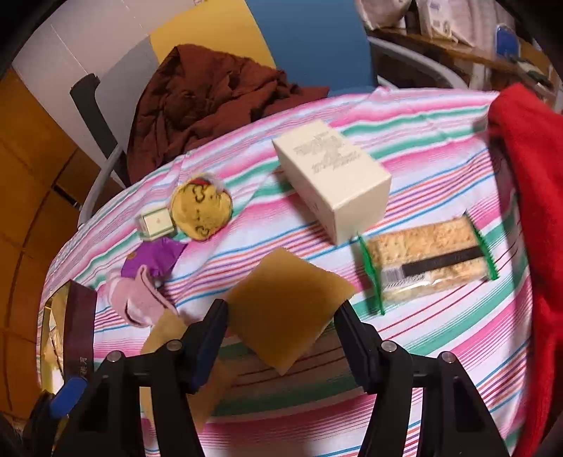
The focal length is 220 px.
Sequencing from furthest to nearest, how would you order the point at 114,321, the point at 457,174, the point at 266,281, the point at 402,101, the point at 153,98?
the point at 153,98 > the point at 402,101 > the point at 114,321 > the point at 457,174 > the point at 266,281

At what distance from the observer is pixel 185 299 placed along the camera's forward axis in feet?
0.59

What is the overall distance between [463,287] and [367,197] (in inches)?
4.11

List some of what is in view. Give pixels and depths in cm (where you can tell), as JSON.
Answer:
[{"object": "cream box", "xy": [333, 179], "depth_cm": 13.5}, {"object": "cracker pack", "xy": [429, 260], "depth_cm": 12.1}, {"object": "red cloth", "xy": [535, 218]}]

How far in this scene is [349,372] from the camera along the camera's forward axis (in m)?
0.12

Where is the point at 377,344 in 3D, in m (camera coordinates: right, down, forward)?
(0.039, 0.040, 0.075)

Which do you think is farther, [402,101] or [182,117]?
[182,117]

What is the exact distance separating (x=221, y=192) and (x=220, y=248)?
0.167 ft

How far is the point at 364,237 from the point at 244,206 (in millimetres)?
118

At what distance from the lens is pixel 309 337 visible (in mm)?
101

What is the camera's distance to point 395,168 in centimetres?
18.3

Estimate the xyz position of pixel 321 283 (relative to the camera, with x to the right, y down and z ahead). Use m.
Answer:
(0.022, 0.020, 0.113)

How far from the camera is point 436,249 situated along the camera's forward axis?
123 millimetres

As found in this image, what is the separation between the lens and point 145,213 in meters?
0.19

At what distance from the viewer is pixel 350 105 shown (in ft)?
0.81

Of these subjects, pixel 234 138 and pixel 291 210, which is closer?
pixel 291 210

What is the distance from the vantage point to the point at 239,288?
0.12 m

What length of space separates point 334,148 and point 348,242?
7.5 centimetres
